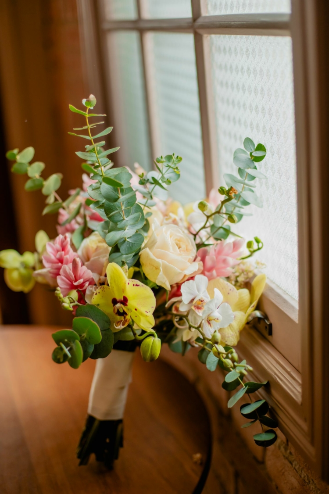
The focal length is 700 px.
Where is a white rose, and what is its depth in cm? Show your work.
Position in the image: (169, 255)
Opposite edges: (165, 224), (169, 289)
Apparent size = sqrt((169 - 165)^2 + (289 - 224)^2) = 65 px
Real size ≈ 7.8 cm
Depth = focal length * real size / apparent size = 700 * 7.8 / 65 = 84.0 cm
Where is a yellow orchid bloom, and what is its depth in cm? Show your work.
Position in the image: (237, 304)
Opposite edges: (228, 344), (258, 274)
Apparent size = sqrt((258 - 228)^2 + (344 - 274)^2) = 76 px
Real size ≈ 9.7 cm
Depth = focal length * real size / apparent size = 700 * 9.7 / 76 = 89.3 cm
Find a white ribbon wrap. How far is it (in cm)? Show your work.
Position in the image: (110, 385)
Opposite edges: (101, 420), (120, 350)
Apparent size = sqrt((120 - 101)^2 + (420 - 350)^2) = 73 px
Real size ≈ 10.2 cm
Depth = focal length * real size / apparent size = 700 * 10.2 / 73 = 97.8 cm
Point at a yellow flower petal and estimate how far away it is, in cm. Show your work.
Position in the image: (140, 303)
Opposite edges: (132, 279), (148, 328)
Apparent size = sqrt((148 - 132)^2 + (328 - 279)^2) = 52 px
Real size ≈ 6.1 cm
Depth = focal length * real size / apparent size = 700 * 6.1 / 52 = 82.1 cm
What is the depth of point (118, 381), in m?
0.988
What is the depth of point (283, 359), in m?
0.900
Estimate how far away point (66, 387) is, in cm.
121.0
